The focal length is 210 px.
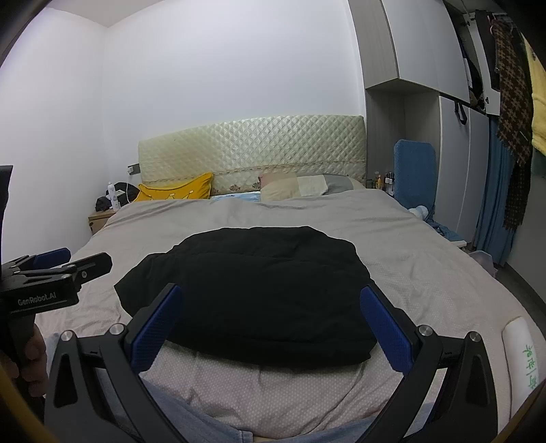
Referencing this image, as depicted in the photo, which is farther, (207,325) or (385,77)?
(385,77)

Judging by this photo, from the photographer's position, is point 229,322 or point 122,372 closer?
point 122,372

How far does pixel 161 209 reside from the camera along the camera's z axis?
1.132 meters

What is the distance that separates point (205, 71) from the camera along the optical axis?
1.224 meters

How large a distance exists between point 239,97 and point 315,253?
4.433 feet

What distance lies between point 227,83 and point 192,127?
42.5 centimetres

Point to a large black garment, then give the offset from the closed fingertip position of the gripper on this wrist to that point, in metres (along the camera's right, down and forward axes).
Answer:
(252, 293), offset (-0.033, 0.077, 0.203)

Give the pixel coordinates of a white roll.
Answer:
[520, 361]

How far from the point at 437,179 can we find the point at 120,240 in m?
1.884

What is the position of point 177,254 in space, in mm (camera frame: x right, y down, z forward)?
(-204, 65, 419)

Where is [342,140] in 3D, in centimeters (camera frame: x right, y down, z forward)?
(49.9, -59.8, 135.3)

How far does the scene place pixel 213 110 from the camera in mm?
1351

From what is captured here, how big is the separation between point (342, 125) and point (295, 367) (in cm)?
146.4

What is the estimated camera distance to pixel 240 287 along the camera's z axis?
0.339 metres

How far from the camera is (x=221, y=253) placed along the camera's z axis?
1.340 ft

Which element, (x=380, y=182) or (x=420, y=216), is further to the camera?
(x=380, y=182)

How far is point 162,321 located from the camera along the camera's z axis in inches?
3.30

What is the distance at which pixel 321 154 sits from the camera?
139.2 centimetres

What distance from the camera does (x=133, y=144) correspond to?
1.430 meters
